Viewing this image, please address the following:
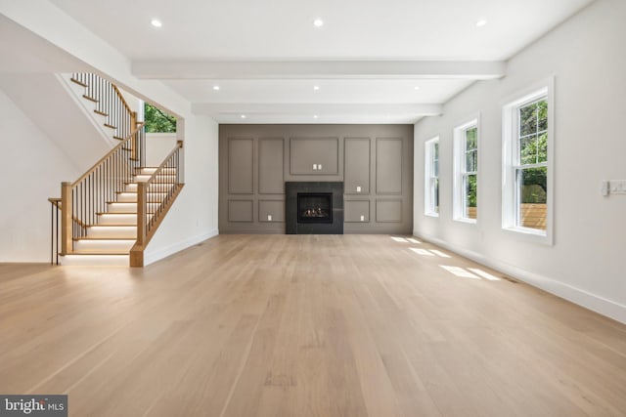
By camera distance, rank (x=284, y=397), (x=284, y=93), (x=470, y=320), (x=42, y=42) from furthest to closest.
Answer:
(x=284, y=93) → (x=42, y=42) → (x=470, y=320) → (x=284, y=397)

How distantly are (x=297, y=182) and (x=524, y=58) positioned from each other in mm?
5752

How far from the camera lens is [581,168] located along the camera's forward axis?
10.6ft

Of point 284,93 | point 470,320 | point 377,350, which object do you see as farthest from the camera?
point 284,93

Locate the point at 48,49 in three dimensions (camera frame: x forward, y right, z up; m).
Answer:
(3.43, -2.68, 1.61)

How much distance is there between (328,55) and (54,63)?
3.25 m

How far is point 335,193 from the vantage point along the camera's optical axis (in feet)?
29.1

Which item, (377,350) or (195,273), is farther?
(195,273)

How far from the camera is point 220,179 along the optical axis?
891 cm

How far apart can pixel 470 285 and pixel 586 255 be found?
3.59ft

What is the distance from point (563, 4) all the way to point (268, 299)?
3888 mm

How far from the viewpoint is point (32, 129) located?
6.54 m

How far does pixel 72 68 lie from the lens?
162 inches

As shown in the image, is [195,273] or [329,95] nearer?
[195,273]

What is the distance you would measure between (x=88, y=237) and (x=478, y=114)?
6409 mm

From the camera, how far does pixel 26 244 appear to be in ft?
23.0

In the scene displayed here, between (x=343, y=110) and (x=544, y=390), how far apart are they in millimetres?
6234

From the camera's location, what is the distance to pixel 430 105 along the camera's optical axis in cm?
689

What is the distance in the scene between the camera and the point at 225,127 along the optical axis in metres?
8.88

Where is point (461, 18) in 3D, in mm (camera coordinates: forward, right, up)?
(3441, 1503, 1934)

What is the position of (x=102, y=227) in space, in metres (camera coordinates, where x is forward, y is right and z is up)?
(5.64, -3.51, -0.31)

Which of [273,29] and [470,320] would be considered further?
[273,29]

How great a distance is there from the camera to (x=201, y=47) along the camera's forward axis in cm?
419
